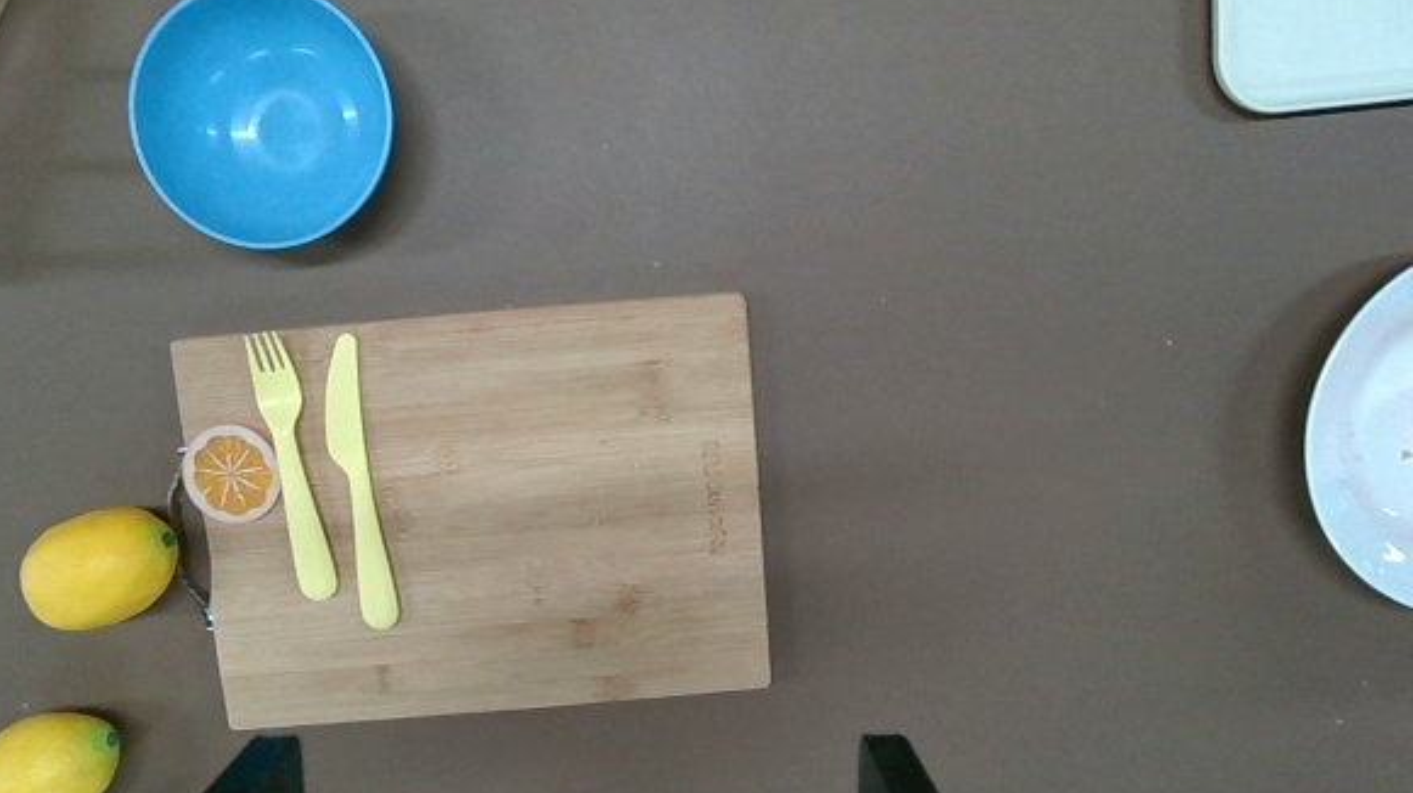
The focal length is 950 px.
Is a small rightward camera yaw a good way to centre the orange @ 232,463?
=> no
Suppose the right side of the image were blacked out. Would the plate @ 1360,402 be hidden?
=> yes
Which way should the orange @ 232,463 slide to reach the farther side edge of the photo, right or left?
=> right
